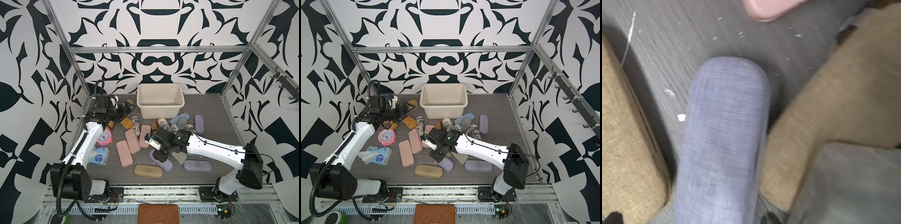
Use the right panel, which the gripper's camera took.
Would the lilac case @ (723,158) be more than 3.4 inches from the camera in this shot?
[A] Yes [B] No
A
Along the viewing direction, how far away is the spot at (799,207)?
[A] 1.7 inches [B] 7.2 inches [C] 15.2 inches [D] 3.5 inches
B
Estimate, in the real 3D scene, the distance from the lilac case @ (723,158) to the spot at (715,53).
[A] 1.7 inches [B] 3.3 inches [C] 0.8 inches
B
camera to the spot at (715,53) distance pls
[A] 18.1 inches [B] 8.3 inches
B
Let me know the depth of the spot at (882,124).
[A] 13.4 inches [B] 3.4 inches [C] 6.8 inches [D] 26.4 inches
C
